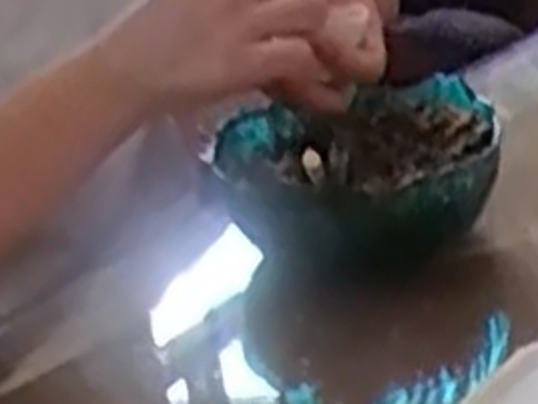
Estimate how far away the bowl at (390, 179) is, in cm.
74.8
